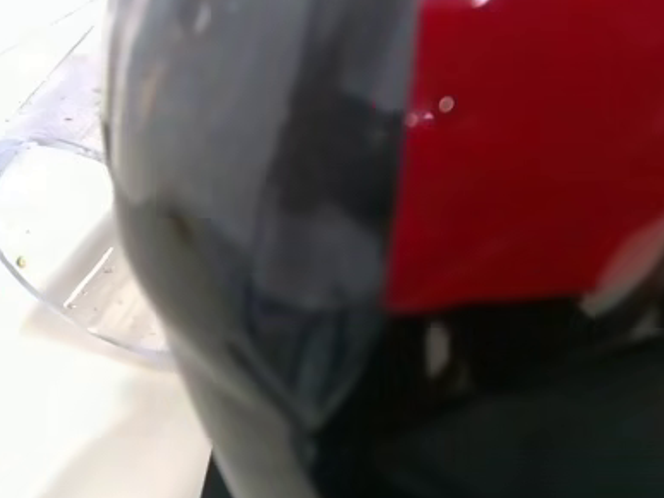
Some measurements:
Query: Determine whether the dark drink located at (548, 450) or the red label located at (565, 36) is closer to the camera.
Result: The dark drink.
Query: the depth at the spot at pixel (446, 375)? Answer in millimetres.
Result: Approx. 69 mm.
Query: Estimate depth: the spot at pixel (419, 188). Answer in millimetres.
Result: Approx. 80 mm.
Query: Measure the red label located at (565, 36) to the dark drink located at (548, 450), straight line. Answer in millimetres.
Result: Approx. 55 mm.
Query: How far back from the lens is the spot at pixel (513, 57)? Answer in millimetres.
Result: Approx. 87 mm.
